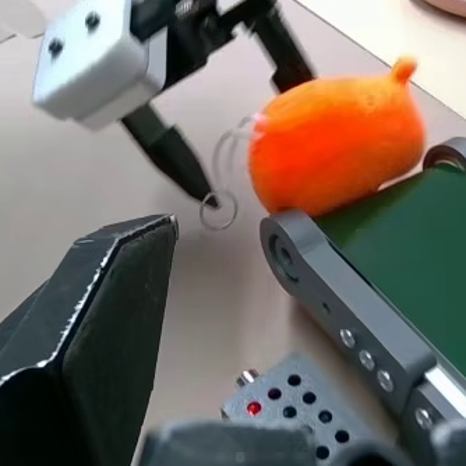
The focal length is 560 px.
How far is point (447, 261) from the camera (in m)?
0.23
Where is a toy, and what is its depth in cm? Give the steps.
Location: (336, 144)
Edge pixels: (322, 78), (354, 201)
Size in pixels = sqrt((354 - 322)**2 + (201 - 78)**2) = 127 px
True size ~ 5.8 cm
Distance = focal length * true size / size in pixels = 560 * 5.8 / 127 = 25.6 cm
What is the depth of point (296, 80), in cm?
29.1
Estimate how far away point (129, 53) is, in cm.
18.5
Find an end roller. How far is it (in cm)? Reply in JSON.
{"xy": [285, 236], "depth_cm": 23.5}
